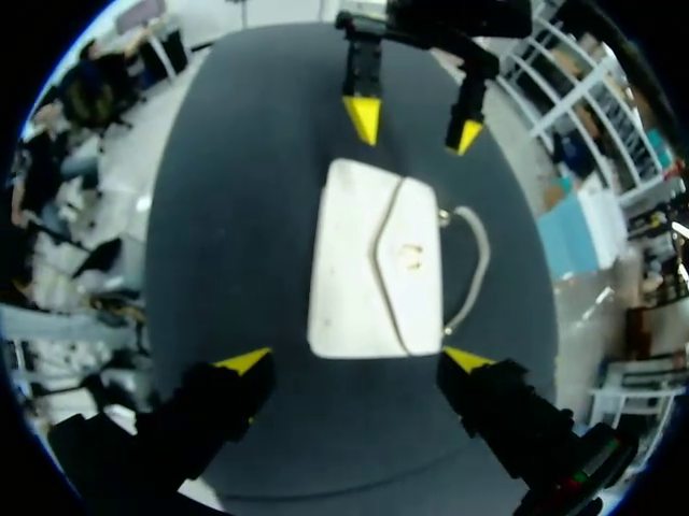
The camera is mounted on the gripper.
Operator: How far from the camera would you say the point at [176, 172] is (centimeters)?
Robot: The depth is 24.7 cm.
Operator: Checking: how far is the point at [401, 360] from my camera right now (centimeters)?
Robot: Depth: 25.9 cm.
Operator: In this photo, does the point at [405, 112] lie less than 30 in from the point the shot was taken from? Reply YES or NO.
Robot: YES
